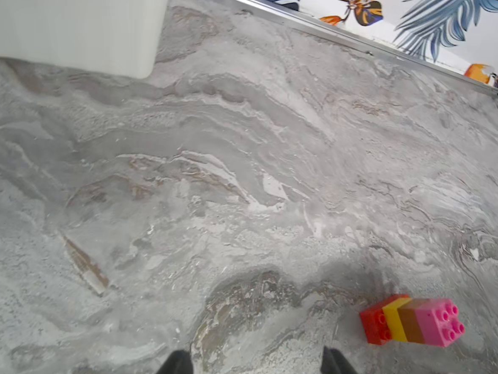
**Question:** Turning the picture 90 degrees anticlockwise into portrait, which half would hold the yellow brick at (392, 308), the top or bottom? Answer in JSON.
**Answer:** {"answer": "top"}

**Question:** Which side of the gripper, left or right, faces toward the yellow brick at (392, 308) in the camera image? Answer in JSON.
**Answer:** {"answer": "right"}

